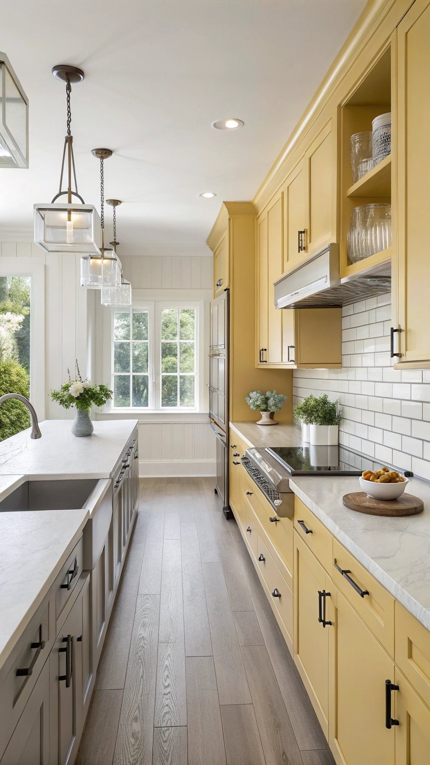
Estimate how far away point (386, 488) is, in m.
1.69
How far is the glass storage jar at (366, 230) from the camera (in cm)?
202.7
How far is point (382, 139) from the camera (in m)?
1.87
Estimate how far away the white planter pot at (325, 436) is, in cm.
306.1
